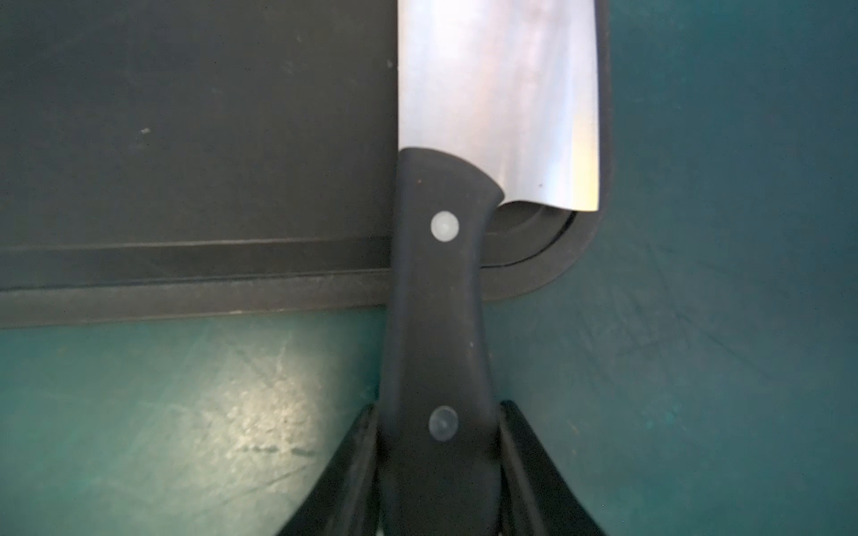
What translation of the gripper, in its own frame, lands the fingertips on the knife (centimeters)?

Move the gripper 2.4 centimeters right, 9.8 centimeters up and 6.2 centimeters forward.

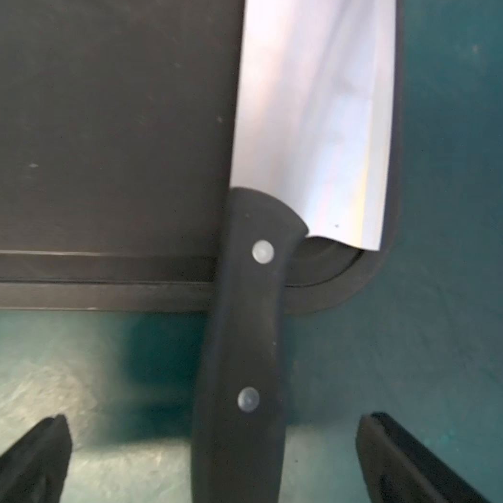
What translation of the gripper, in its own frame, lands the fingertips on the black handle (centimeters)?

Move the gripper 1.1 centimeters right, 0.2 centimeters up and 1.6 centimeters forward.

